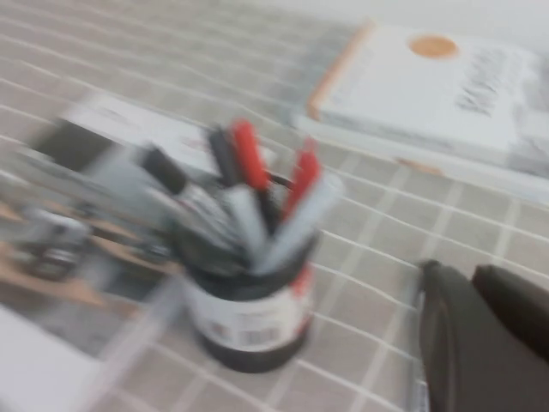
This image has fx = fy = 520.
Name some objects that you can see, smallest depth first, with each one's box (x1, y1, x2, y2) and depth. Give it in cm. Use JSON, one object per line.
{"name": "white marker", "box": [251, 172, 344, 276], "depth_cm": 28.4}
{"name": "black marker", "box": [140, 147, 232, 232], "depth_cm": 28.6}
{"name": "red marker", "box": [284, 137, 320, 219], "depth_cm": 29.2}
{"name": "black pen cup", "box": [169, 223, 319, 373], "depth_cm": 30.1}
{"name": "red marker", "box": [232, 119, 279, 234], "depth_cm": 31.4}
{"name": "white box", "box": [17, 94, 218, 226], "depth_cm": 47.2}
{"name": "white box", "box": [293, 23, 549, 177], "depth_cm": 48.6}

